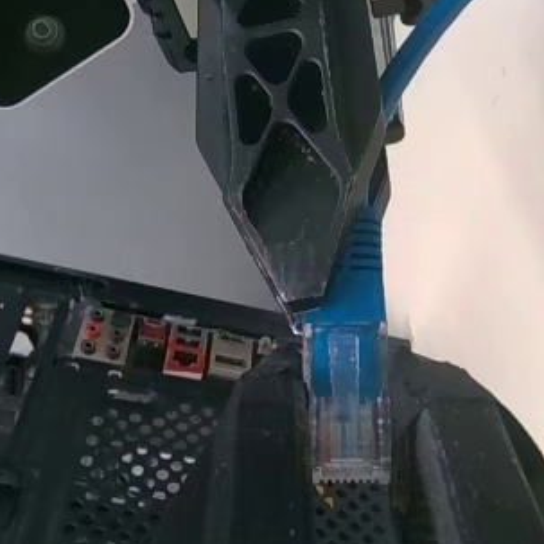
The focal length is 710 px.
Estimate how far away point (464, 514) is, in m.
0.07
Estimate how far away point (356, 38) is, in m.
0.09
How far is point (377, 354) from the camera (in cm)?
9.1
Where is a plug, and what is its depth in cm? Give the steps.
Location: (347, 399)
Opposite edges: (303, 346), (384, 343)
Size in pixels = √((384 − 303)² + (346 − 343)²) = 81 px
True size ≈ 1.1 cm
Distance = focal length × true size ÷ size in pixels = 710 × 1.1 ÷ 81 = 9.6 cm
